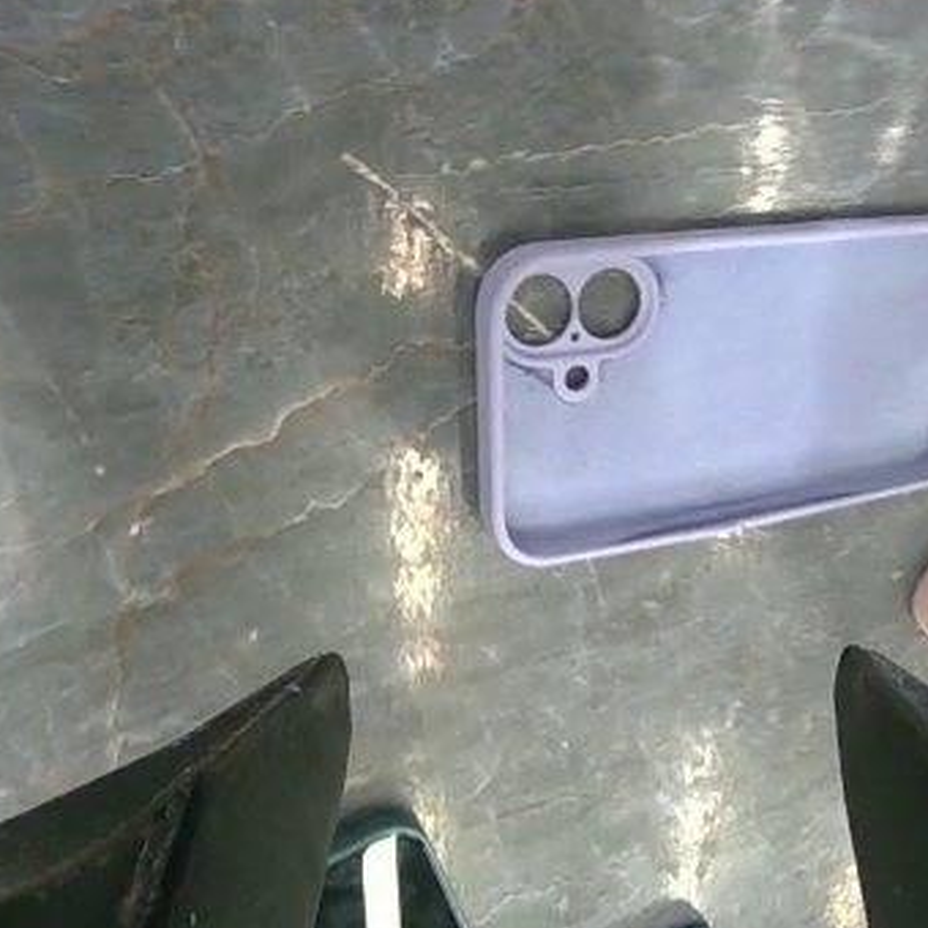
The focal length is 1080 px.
From the lavender case at pixel (705, 383), is the gripper toward the left or right edge of the image? Answer in JSON.
Answer: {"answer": "left"}
So if the arm pushes the gripper 0.07 m forward, do the fingertips end up past the lavender case at pixel (705, 383) or not? Answer in JSON.
Answer: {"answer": false}
